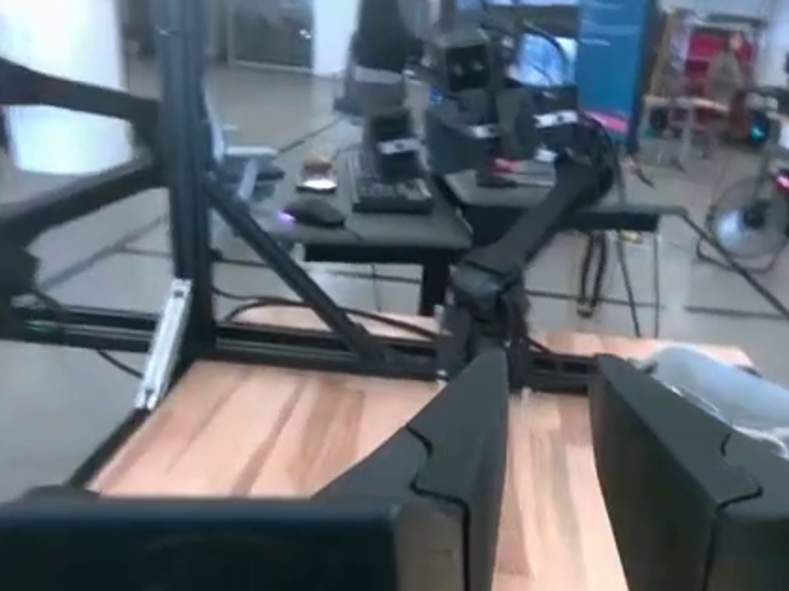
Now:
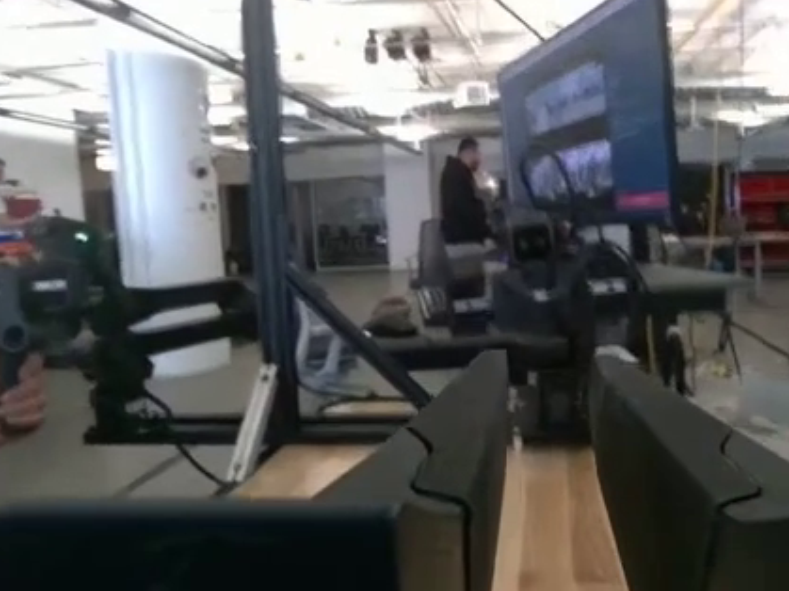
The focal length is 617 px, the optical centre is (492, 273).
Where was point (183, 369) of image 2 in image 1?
[74, 163]
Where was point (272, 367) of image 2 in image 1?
[186, 282]
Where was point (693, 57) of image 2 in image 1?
out of view
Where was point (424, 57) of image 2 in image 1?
out of view
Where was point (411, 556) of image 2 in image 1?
on the gripper
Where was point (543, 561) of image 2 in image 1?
hidden
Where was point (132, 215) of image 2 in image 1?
out of view
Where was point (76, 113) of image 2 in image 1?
out of view
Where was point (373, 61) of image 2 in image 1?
out of view
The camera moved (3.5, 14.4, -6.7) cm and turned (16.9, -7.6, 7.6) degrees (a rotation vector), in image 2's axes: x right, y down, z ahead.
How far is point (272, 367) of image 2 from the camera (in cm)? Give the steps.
Match in image 1: (186, 282)
Lens distortion: small
With the camera's turn undone = (186, 282) rotated by (-16.9, 7.6, -7.6) degrees = (284, 500)
Disparity in y = 500 - 367 = 133 px
Pixels from centre = 500 - 273 = 227 px
Depth = (focal length · move down - pixels from centre · move ahead) / disparity = (617 · 14.4 - 227 · (-6.7)) / 133 = (8884.8 - (-1520.9)) / 133 = 10405.7 / 133 = 78.2 cm
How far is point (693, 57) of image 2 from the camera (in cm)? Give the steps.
Match in image 1: out of view, so can't triangulate
Depth by eye ≈ 514.1 cm
